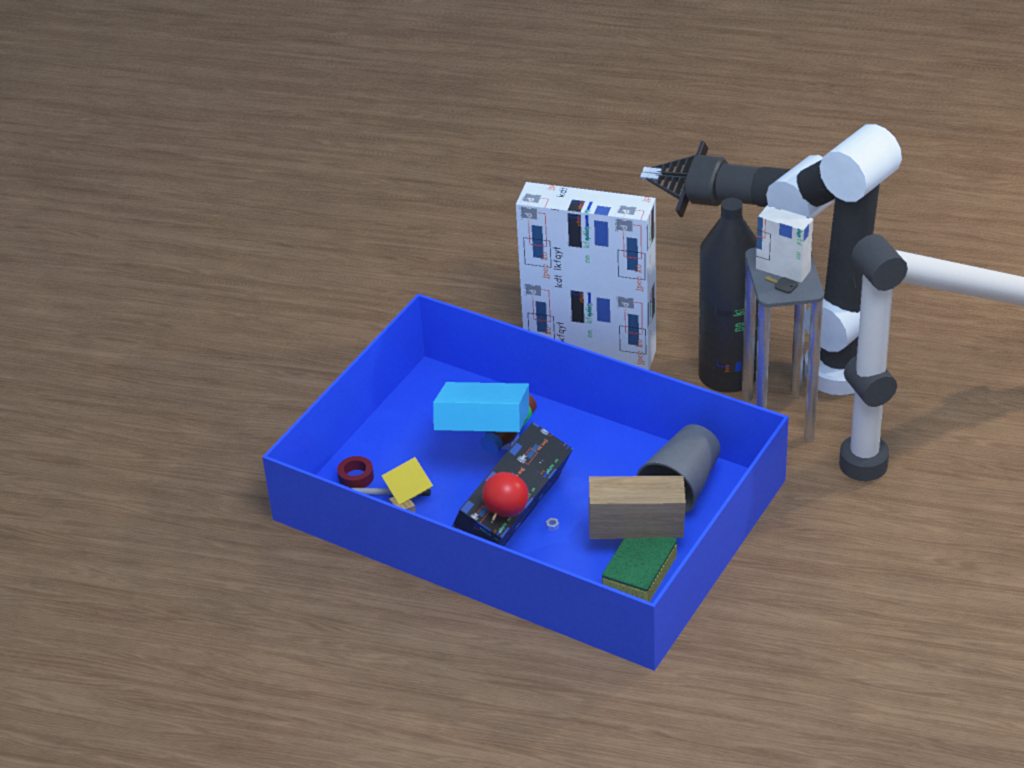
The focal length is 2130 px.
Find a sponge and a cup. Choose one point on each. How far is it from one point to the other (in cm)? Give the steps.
Sponge: at (640, 566), depth ≈ 282.5 cm
Cup: at (686, 460), depth ≈ 290.2 cm
Gap across the image ≈ 15.4 cm
Depth gap = 290.2 − 282.5 = 7.7 cm
Straight-line distance = √(gap across the image² + depth gap²) = √(15.4² + 7.7²) = 17.2 cm
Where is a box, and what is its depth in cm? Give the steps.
Pixel: (784, 243)
Opposite edges: (757, 242), (811, 245)
Span in pixels = √((811 − 757)² + (245 − 242)²) = 54 px
Real span ≈ 7.5 cm
Depth = focal length × real span ÷ span in pixels = 2130 × 7.5 ÷ 54 = 295.8 cm
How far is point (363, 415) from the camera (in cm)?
311.1
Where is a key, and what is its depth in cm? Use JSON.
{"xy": [783, 284], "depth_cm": 288.7}
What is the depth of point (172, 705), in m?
2.729
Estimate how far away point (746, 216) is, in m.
3.458
